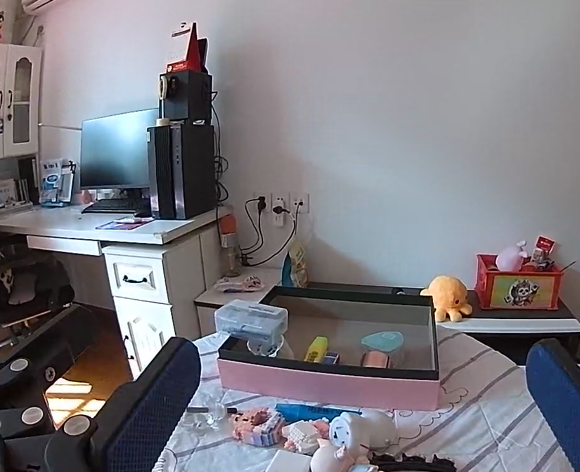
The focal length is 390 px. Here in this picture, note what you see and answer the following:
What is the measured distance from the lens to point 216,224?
164.6 cm

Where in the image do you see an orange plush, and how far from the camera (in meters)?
(447, 295), 1.283 meters

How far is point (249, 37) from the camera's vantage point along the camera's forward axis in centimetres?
159.1

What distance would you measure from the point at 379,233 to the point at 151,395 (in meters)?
1.566

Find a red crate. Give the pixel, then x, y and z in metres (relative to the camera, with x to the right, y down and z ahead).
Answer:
(520,289), at (0.855, 0.207, 1.272)

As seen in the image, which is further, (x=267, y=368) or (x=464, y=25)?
(x=464, y=25)

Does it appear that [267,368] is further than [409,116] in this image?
No

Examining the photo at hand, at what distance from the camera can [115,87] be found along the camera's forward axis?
6.086 feet

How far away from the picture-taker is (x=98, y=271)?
7.121 ft

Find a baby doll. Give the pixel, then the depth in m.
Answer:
[349,470], 0.310 m

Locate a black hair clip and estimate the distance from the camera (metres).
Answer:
(412, 464), 0.324 metres

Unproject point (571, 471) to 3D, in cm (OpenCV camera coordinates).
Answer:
(26.9, 24.5, 26.4)

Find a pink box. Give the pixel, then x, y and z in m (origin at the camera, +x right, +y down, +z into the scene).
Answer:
(330, 381), at (0.044, 0.173, 0.443)

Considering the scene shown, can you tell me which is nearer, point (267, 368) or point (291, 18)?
point (267, 368)

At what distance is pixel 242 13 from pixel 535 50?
4.257ft

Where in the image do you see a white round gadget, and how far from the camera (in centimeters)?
(362, 429), 34.5 centimeters

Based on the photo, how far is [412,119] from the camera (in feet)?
4.796

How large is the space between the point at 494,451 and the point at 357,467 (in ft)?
0.501

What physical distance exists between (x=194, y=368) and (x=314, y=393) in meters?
0.382

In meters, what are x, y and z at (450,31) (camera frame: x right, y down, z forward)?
(0.622, -0.843, 1.340)

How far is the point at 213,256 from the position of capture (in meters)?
1.621

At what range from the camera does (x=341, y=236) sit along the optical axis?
164.7cm

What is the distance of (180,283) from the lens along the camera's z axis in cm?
140.4
